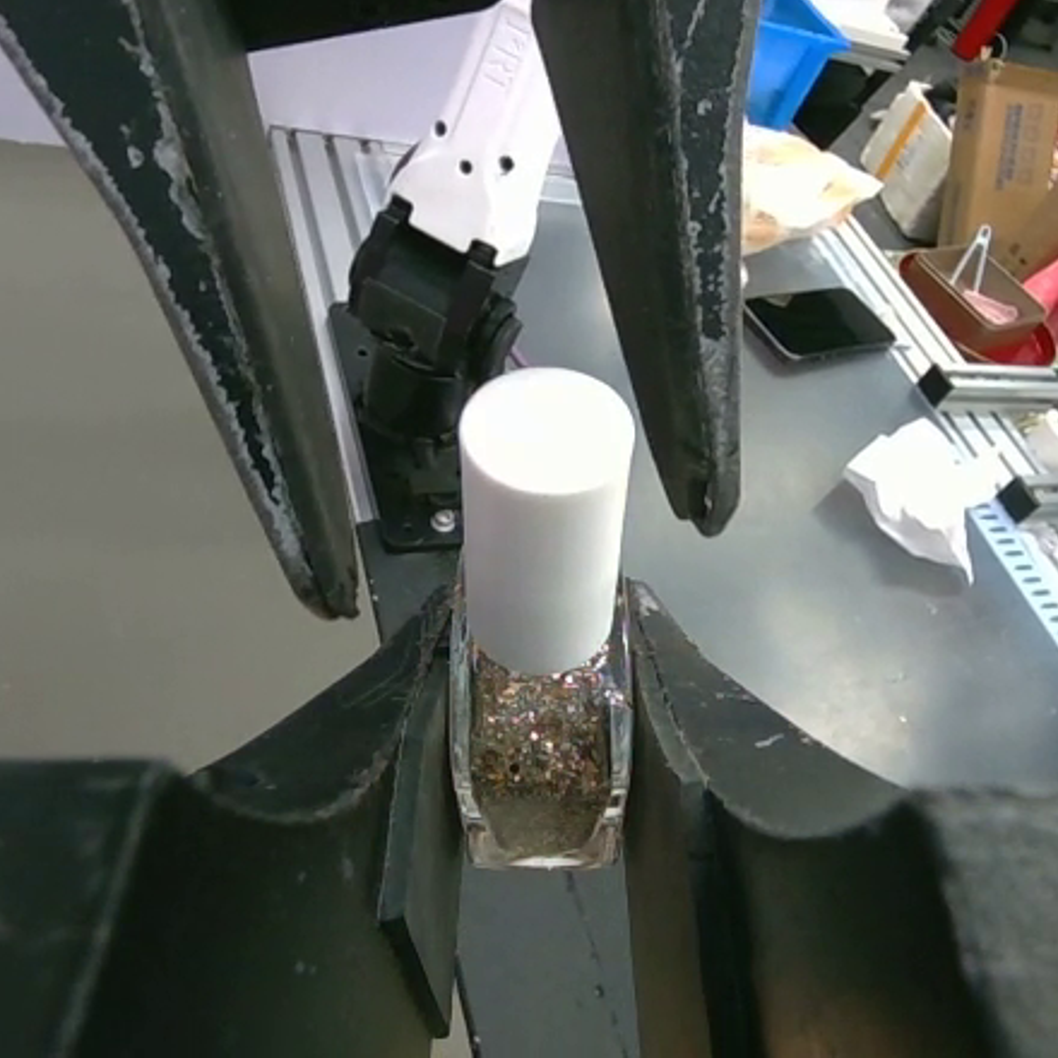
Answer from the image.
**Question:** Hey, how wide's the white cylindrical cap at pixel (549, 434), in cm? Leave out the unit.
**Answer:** 1.4

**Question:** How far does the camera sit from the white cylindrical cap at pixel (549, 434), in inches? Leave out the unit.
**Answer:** 3.2

